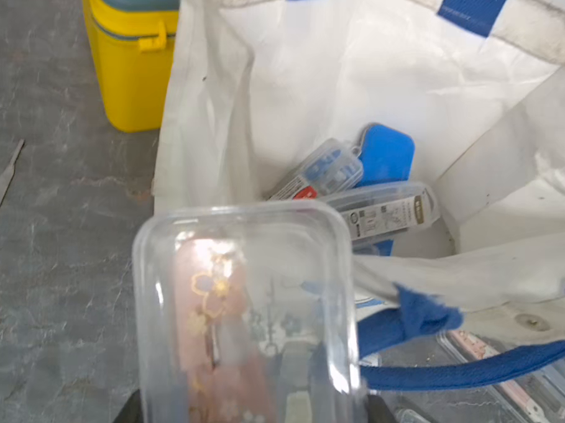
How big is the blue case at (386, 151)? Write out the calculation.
True size ≈ 4.6 cm
Edge pixels: (384, 182), (388, 128)
Size in the image = √((388 - 384)² + (182 - 128)²) = 54 px
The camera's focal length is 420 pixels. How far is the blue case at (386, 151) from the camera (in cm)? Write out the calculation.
Depth = focal length × true size / size in the image = 420 × 4.6 / 54 = 35.8 cm
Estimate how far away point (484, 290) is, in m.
0.204
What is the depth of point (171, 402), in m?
0.086
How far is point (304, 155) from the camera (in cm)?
36.8
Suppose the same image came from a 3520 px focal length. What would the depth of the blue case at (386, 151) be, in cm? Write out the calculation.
Depth = focal length × true size / size in the image = 3520 × 4.6 / 54 = 299.9 cm
